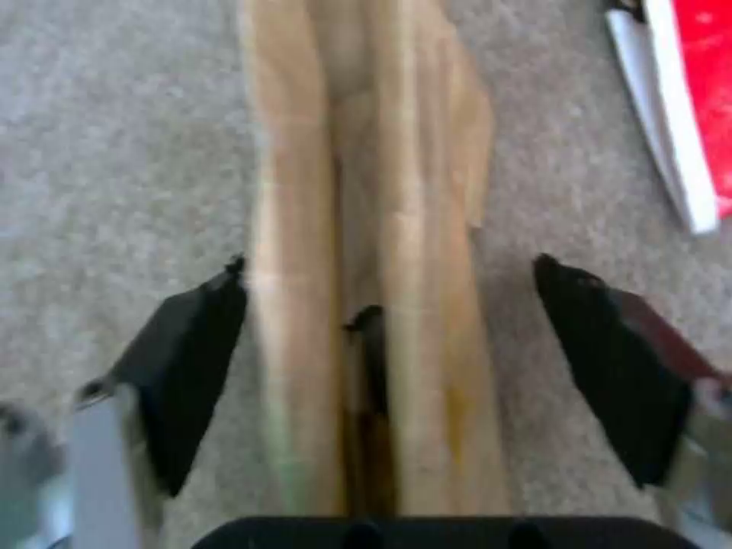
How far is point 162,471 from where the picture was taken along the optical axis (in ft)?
0.26

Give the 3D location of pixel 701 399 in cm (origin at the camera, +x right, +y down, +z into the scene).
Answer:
(6.4, 1.8, 7.1)

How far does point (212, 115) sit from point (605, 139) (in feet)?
0.46

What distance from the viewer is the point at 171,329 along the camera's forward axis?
8.7 centimetres

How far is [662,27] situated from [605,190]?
3.9cm

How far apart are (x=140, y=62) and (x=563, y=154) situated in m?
0.16

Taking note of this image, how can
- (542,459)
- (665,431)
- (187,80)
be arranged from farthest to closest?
(187,80), (542,459), (665,431)

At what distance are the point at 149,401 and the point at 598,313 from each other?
107 mm

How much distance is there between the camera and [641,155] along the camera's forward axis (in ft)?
0.41

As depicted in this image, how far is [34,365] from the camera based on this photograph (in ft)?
0.42

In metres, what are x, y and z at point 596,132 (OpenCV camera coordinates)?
(0.079, -0.037, 0.128)

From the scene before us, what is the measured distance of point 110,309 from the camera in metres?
0.13

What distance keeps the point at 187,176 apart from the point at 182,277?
28mm

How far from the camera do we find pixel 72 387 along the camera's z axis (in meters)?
0.13

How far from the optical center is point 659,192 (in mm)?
124

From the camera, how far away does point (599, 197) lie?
4.93 inches

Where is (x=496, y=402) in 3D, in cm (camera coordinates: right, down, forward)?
(4.3, 3.1, 12.2)

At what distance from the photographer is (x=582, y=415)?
0.387 ft

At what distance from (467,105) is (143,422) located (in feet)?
0.38

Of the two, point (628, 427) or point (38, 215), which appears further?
point (38, 215)

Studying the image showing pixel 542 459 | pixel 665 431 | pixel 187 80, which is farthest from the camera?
pixel 187 80
